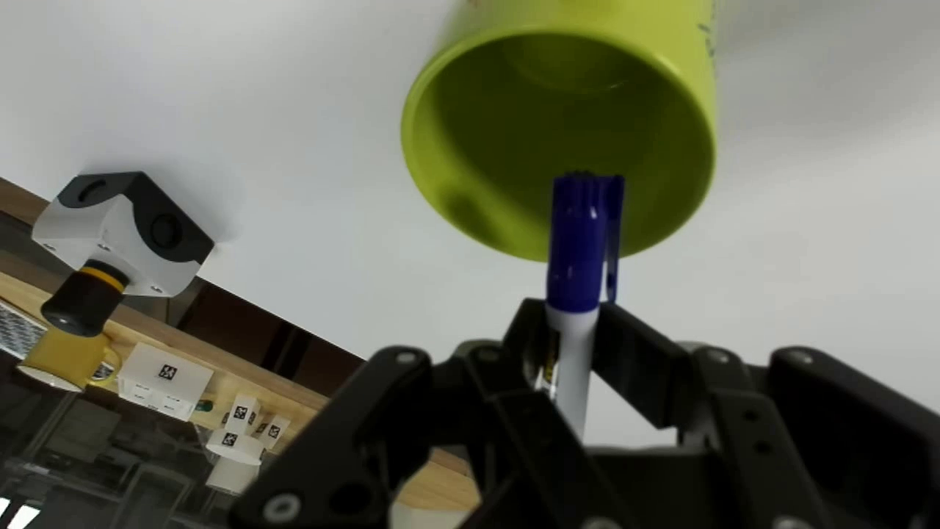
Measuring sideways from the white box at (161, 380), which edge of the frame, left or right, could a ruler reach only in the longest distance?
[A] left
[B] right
B
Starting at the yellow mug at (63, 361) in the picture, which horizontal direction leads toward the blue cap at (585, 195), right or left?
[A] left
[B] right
B
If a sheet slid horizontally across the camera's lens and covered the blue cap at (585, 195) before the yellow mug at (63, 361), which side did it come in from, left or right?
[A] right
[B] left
A
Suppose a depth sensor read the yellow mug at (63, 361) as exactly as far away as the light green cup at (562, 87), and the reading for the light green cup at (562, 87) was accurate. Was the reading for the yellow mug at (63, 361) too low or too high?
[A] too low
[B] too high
A
